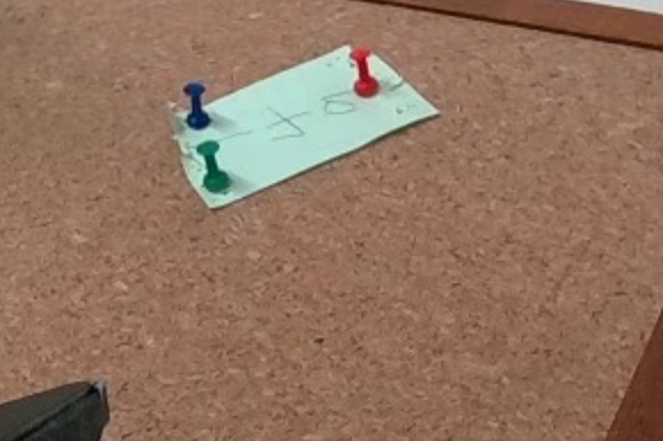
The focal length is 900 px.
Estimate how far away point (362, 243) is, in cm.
23.7
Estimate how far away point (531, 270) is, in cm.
22.1
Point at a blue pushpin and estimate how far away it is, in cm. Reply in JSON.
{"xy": [200, 119], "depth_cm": 27.9}
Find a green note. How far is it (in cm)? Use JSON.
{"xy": [300, 119], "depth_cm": 27.6}
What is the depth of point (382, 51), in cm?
29.8
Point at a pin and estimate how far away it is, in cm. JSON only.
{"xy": [366, 85], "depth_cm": 27.8}
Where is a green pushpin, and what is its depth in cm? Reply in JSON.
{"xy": [213, 179], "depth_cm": 25.6}
